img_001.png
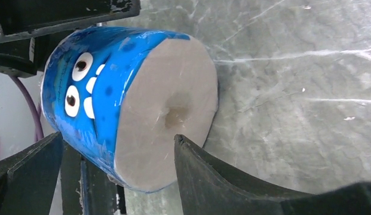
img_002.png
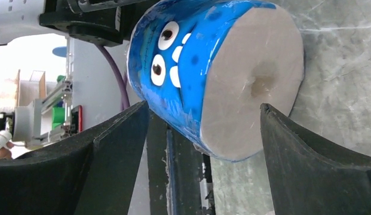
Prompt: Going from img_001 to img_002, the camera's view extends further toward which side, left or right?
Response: left

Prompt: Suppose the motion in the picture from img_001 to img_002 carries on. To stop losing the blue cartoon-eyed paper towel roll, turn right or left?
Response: right

